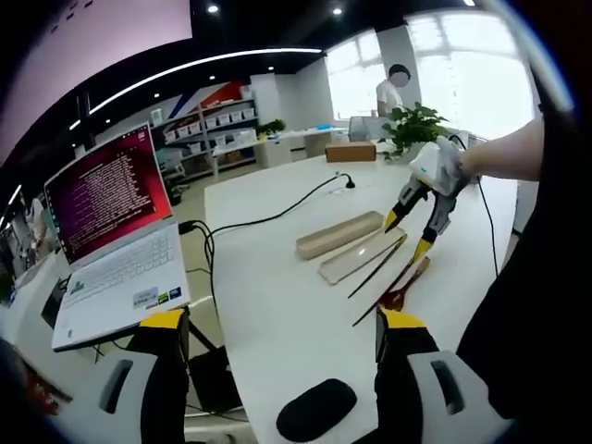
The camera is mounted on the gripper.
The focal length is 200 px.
distance camera the spot at (296, 198)
A. 0.49 m
B. 0.34 m
C. 0.70 m
C
Depth to the spot at (298, 155), please.
A. 7.56 m
B. 4.78 m
C. 1.91 m
D. 3.02 m
B
The spot at (272, 172) or the spot at (184, 161): which one is nearer the camera?
A. the spot at (184, 161)
B. the spot at (272, 172)
B
Give the depth of the spot at (143, 270) relative to the camera.
A. 0.08 m
B. 0.05 m
C. 0.15 m
D. 0.25 m
D
distance camera the spot at (275, 72)
A. 2.11 m
B. 4.64 m
C. 0.44 m
D. 0.96 m
B
What is the distance between the camera and the spot at (226, 123)?
A. 4.69 m
B. 10.00 m
A
